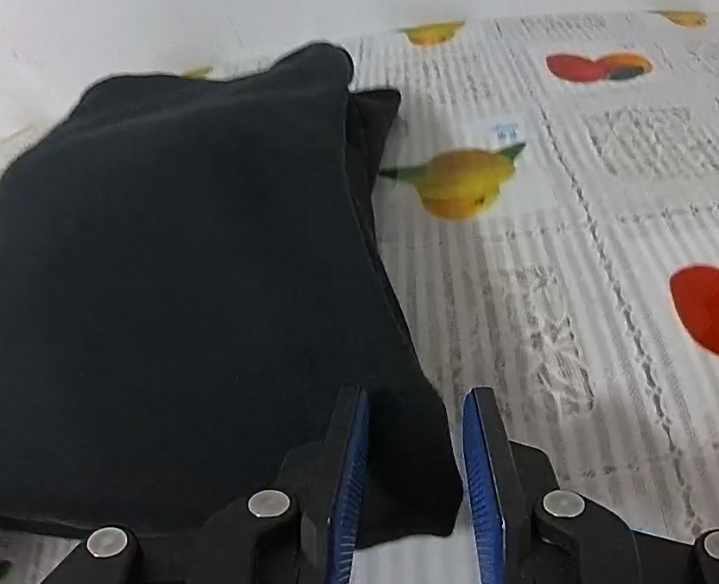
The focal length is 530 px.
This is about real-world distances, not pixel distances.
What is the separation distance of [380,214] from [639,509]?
188 millimetres

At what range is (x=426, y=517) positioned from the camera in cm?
13.9

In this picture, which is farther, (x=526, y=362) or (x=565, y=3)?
(x=565, y=3)

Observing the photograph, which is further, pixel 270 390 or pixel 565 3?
pixel 565 3

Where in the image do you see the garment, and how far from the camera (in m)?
[163,266], 0.185 m

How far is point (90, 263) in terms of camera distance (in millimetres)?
195

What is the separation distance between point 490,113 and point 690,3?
1.068 feet

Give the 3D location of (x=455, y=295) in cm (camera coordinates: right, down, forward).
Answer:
(4.1, 0.2, 22.5)

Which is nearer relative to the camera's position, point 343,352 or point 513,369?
point 343,352

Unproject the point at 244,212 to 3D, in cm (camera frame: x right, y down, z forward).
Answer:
(-4.2, -2.9, 19.1)

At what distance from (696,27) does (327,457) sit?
0.520 m

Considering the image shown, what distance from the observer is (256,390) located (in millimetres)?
153

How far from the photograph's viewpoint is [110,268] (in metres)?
0.191

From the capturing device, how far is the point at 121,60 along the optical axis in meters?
0.470

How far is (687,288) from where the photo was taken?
7.69 inches

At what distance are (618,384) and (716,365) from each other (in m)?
0.042

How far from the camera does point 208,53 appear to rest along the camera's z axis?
1.542 feet

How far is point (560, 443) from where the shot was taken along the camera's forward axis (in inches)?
6.62
